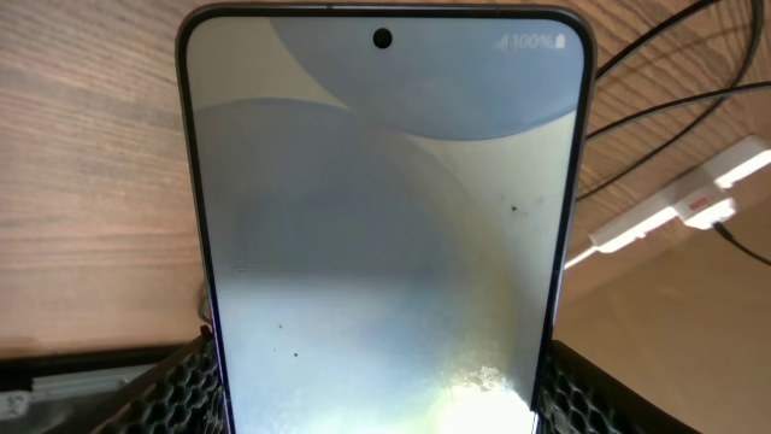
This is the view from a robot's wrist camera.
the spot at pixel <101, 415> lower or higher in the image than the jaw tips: Lower.
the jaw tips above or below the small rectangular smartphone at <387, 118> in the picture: Below.
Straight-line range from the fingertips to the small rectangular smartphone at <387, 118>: 0.06 m.
